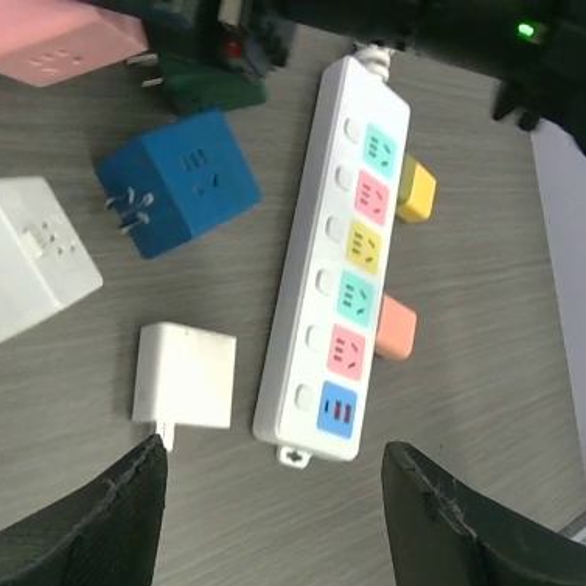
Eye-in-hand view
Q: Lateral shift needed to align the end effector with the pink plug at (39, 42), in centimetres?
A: 9.9 cm left
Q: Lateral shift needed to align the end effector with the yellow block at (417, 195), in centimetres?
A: 11.1 cm right
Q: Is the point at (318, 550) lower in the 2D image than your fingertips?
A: yes
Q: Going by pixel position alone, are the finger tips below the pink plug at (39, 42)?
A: yes
